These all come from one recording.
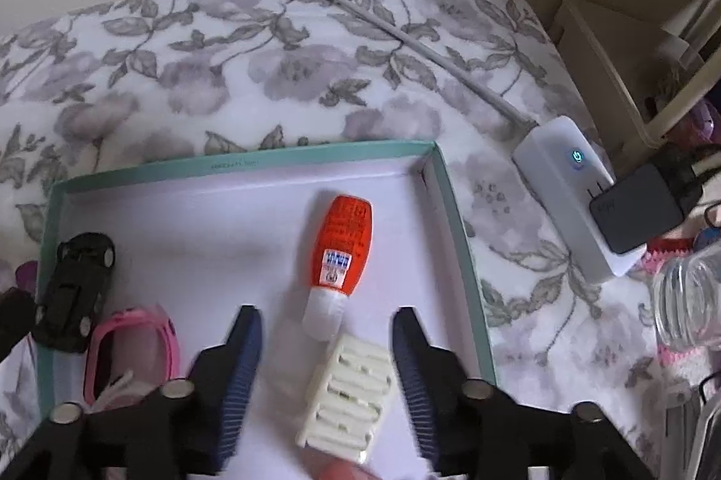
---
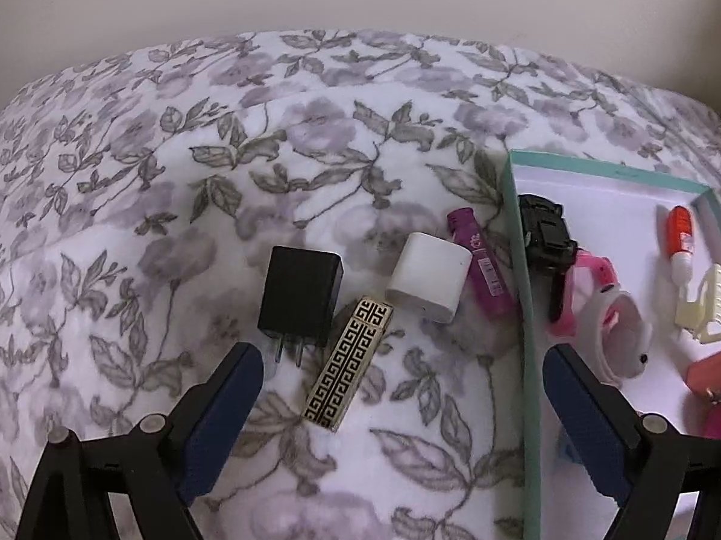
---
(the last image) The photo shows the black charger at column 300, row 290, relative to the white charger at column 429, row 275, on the left.
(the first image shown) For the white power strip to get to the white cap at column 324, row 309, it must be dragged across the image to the left.
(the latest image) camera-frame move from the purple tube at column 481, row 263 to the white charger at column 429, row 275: 3 cm to the left, 1 cm down and 2 cm back
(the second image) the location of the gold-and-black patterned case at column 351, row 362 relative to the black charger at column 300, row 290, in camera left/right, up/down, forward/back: 3 cm to the right, 4 cm down and 1 cm back
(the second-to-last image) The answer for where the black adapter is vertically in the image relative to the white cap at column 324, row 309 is up.
